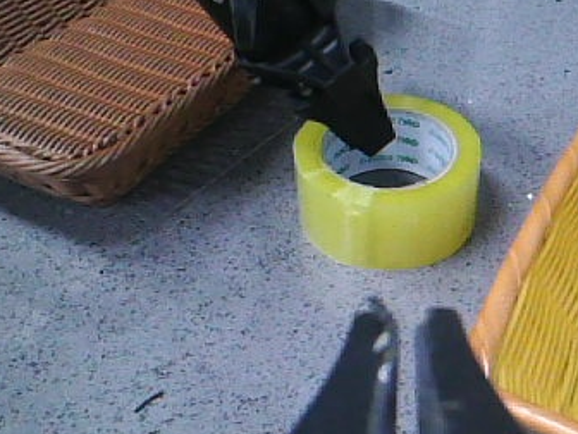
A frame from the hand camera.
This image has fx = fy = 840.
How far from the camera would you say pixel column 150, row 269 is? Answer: It's about 19.3 inches away.
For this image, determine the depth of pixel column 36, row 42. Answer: The camera is 26.2 inches from pixel column 36, row 42.
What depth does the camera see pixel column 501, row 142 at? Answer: Depth: 22.0 inches.
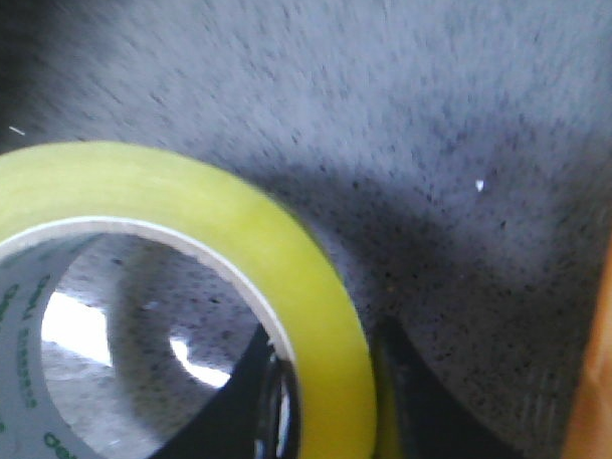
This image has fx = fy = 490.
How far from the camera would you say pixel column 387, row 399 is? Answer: It's about 3.4 inches away.
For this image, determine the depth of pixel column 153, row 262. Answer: The camera is 7.3 inches from pixel column 153, row 262.
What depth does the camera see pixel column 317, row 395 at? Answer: Depth: 3.7 inches.
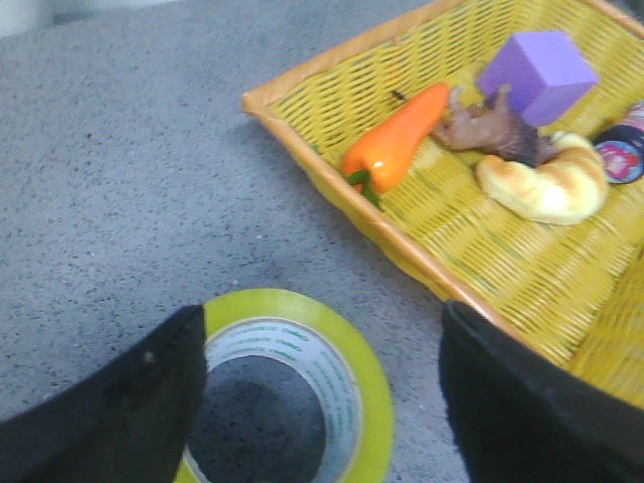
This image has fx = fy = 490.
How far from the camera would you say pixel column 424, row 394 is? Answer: It's about 11.3 inches away.
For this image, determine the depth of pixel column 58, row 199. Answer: The camera is 11.4 inches from pixel column 58, row 199.
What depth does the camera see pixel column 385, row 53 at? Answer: Depth: 14.5 inches.
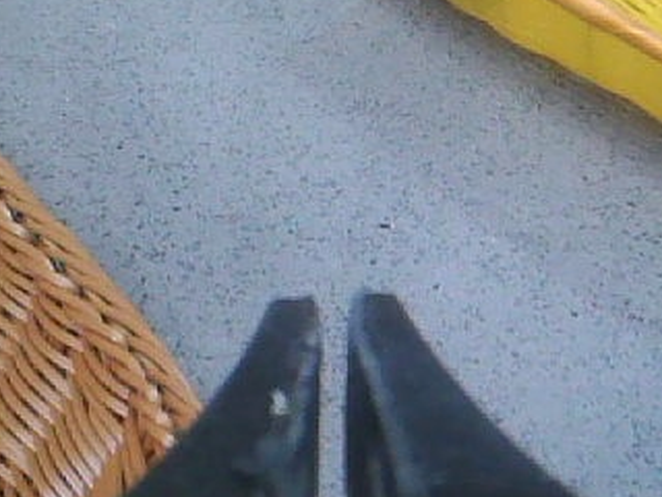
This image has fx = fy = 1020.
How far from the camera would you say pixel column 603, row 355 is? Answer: It's about 13.5 inches away.
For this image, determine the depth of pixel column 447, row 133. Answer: The camera is 16.4 inches from pixel column 447, row 133.
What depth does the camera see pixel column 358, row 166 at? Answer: Depth: 15.7 inches.
